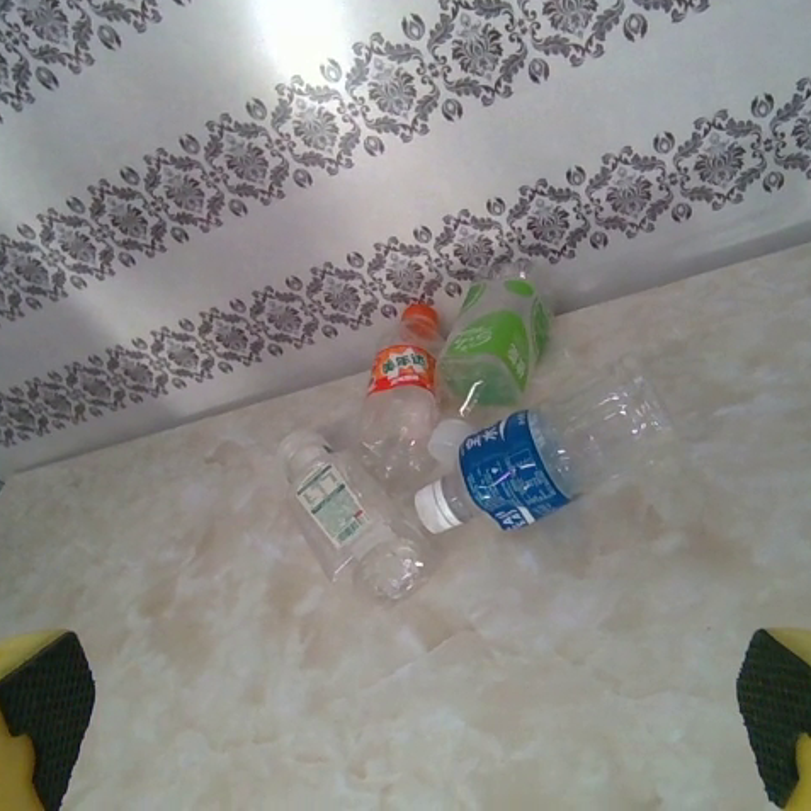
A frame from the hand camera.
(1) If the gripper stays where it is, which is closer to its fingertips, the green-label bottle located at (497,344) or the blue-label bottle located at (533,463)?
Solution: the blue-label bottle
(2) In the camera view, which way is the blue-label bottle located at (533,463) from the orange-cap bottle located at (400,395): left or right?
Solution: right
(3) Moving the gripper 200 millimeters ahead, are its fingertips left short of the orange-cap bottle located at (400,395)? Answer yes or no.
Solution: yes
